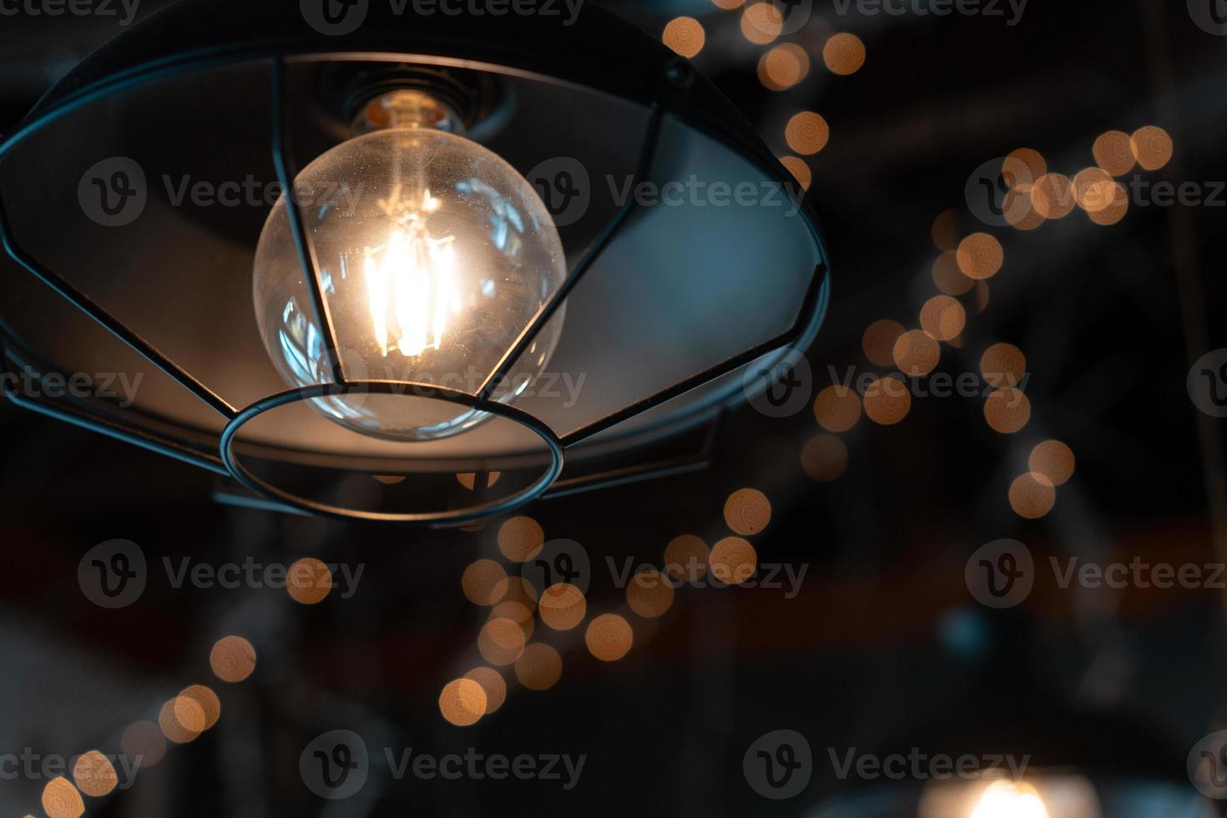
1. What depth would a depth sensor at the camera report for point [610, 319]?
68.6 cm
2. How far off is the light bulb @ [410, 277] from whoever took this picture?
59.2 cm
3. What distance separates the metal ring @ [391, 390] from the camera?
53.5 cm
4. For this image, determine the depth of point [967, 642].
83.8 cm
